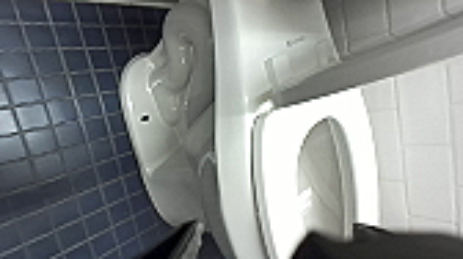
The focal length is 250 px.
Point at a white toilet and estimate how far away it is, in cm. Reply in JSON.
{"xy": [257, 166], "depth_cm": 29.5}
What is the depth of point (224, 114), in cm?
30.1
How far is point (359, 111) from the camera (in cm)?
46.0
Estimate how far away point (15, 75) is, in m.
0.483
